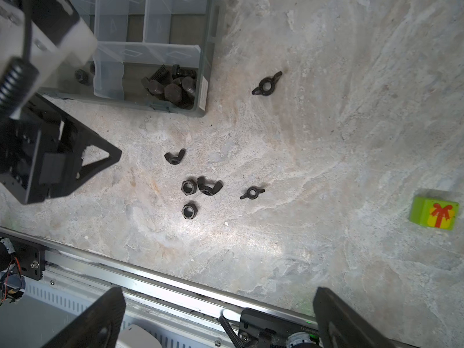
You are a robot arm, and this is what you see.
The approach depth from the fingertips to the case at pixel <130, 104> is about 0.232 m.
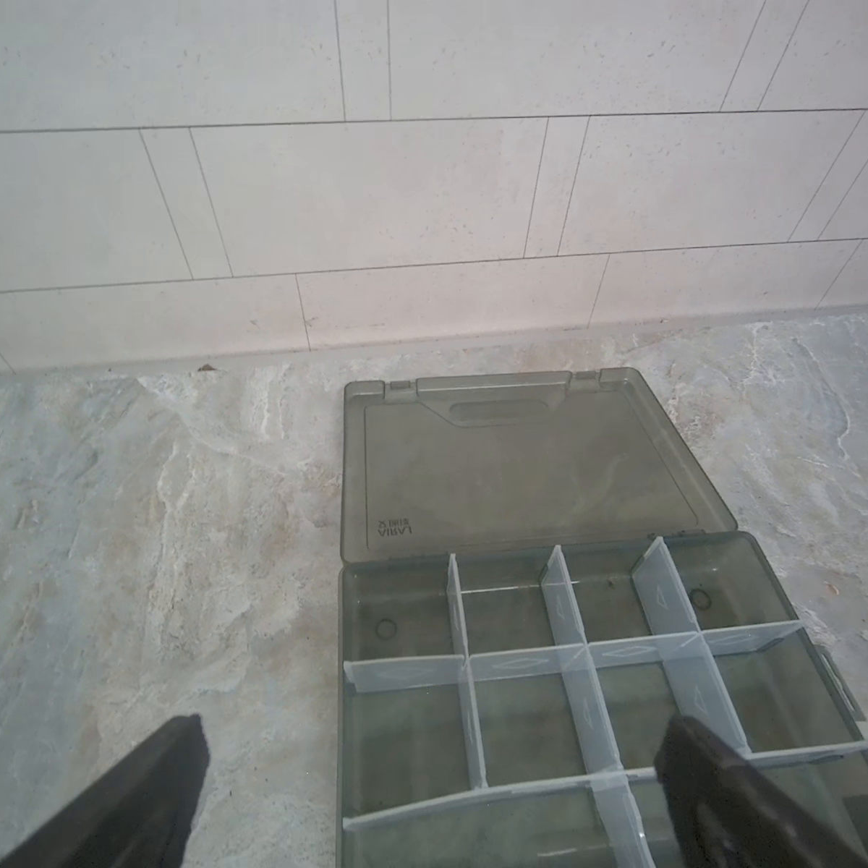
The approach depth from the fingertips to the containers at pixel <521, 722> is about 0.146 m.
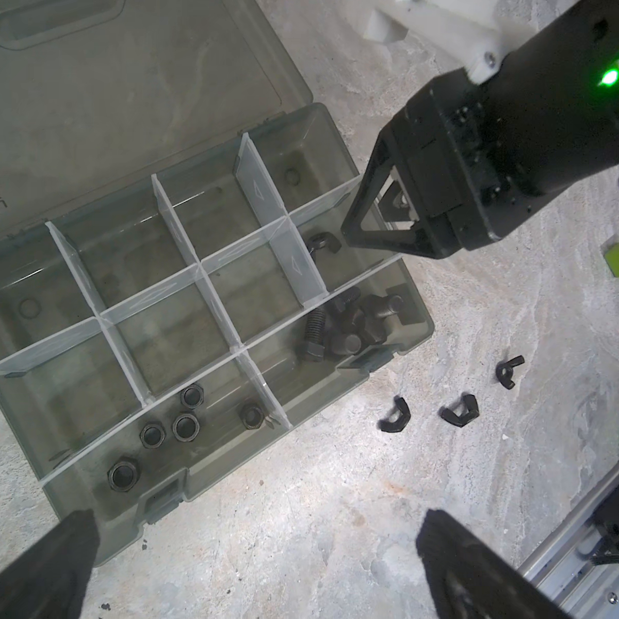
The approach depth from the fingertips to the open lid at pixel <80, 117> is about 0.257 m.
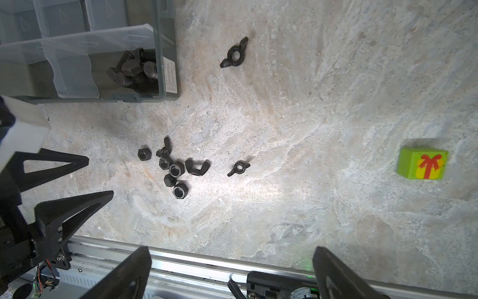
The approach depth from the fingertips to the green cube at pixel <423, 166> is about 0.091 m.
